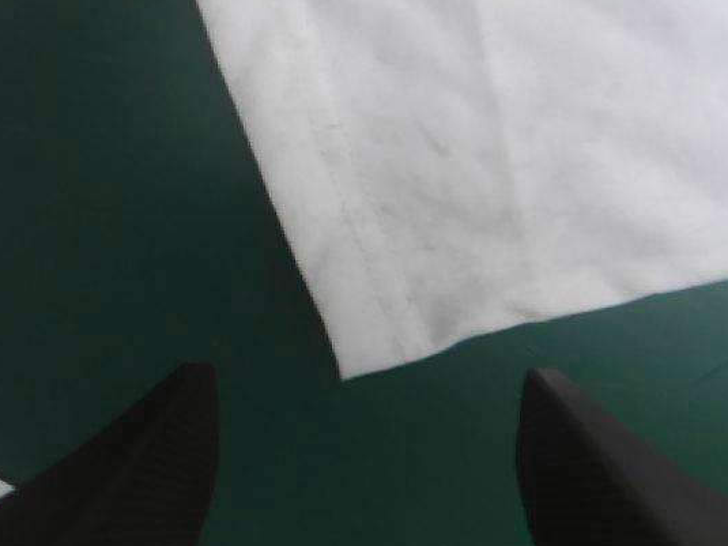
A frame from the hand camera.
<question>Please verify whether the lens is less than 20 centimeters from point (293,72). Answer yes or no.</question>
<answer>Yes</answer>
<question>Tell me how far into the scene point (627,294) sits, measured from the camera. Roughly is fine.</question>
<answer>Around 15 centimeters</answer>
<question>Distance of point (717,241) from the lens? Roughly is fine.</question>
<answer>Around 15 centimeters</answer>
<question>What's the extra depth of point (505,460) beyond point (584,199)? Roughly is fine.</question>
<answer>Around 3 centimeters</answer>
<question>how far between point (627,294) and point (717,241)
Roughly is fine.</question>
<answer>Around 2 centimeters</answer>
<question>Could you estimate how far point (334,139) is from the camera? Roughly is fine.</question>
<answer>Around 14 centimeters</answer>
